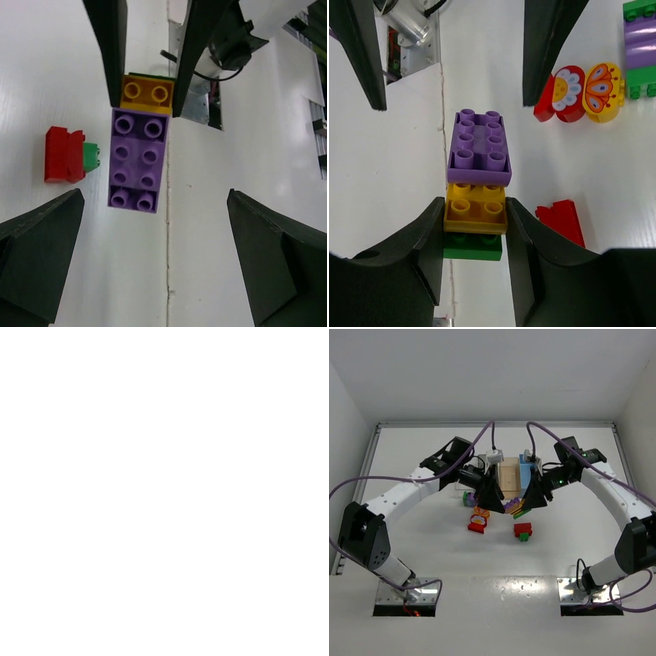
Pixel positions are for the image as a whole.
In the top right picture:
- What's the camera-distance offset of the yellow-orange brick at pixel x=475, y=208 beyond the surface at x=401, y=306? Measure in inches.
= 2.9
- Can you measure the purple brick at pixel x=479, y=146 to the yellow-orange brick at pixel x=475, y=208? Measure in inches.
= 1.3
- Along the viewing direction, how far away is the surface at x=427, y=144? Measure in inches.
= 17.5
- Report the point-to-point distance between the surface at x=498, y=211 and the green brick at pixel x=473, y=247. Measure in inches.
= 1.1
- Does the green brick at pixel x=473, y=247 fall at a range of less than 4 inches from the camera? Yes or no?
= no
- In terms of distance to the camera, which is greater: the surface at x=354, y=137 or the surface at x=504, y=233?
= surface at x=354, y=137
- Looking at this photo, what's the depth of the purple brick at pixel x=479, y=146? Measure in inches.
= 5.7
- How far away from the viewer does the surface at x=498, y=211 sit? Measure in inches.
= 5.1
